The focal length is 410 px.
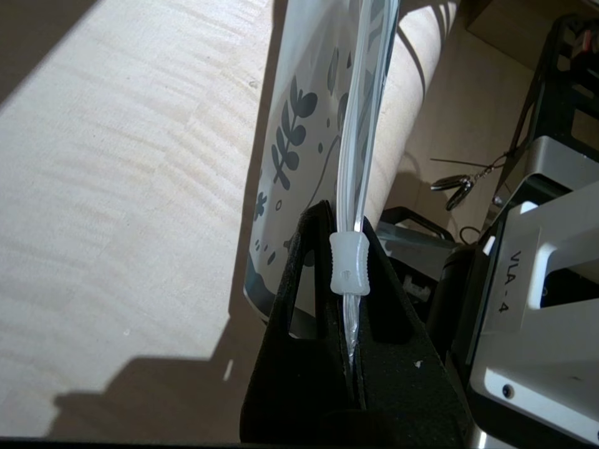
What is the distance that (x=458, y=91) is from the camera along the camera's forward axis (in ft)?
4.089

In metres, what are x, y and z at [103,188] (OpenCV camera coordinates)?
(-0.097, -0.018, 0.201)

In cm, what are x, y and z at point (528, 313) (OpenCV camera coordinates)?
(18.0, 7.1, 32.1)

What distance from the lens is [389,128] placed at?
0.876 feet

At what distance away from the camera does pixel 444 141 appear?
3.850ft

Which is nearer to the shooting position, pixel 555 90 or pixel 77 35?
pixel 77 35

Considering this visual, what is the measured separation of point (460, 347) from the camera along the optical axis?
14.91 inches

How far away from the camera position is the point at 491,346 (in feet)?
1.130

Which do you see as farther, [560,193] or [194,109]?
[560,193]

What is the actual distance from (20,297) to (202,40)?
172 millimetres

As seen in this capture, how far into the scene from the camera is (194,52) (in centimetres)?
24.4

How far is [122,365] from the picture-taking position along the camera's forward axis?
0.179 metres

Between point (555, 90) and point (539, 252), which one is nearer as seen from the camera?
point (539, 252)

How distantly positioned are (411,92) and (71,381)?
26.2 centimetres

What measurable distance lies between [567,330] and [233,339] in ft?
0.761

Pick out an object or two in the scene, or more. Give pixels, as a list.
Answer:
- white slider (350,265)

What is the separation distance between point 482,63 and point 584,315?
1.259m

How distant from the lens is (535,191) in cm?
40.5
